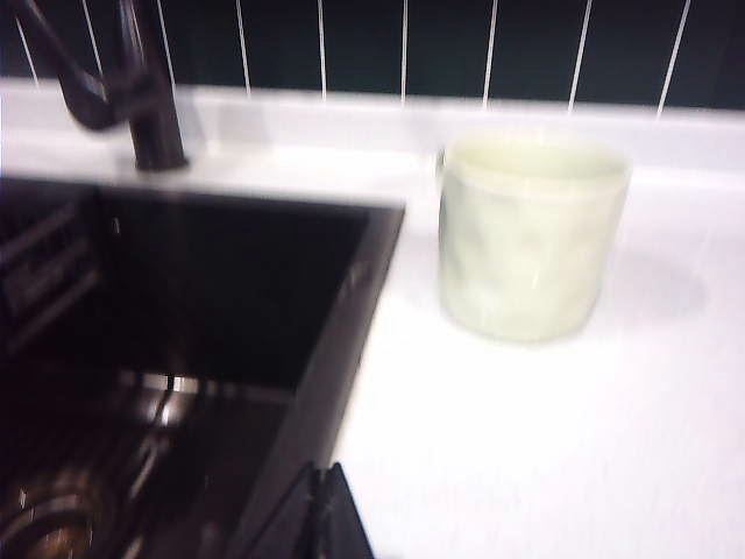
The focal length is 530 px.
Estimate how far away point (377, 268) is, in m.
0.346
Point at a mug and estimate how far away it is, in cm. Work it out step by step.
Location: (529, 236)
Edge pixels: (439, 235), (616, 235)
Apparent size = 616 − 439 = 177 px
Real size ≈ 8.6 cm
Depth = focal length × real size ÷ apparent size = 530 × 8.6 ÷ 177 = 25.8 cm
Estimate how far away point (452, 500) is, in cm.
20.3
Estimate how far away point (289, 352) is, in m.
0.493
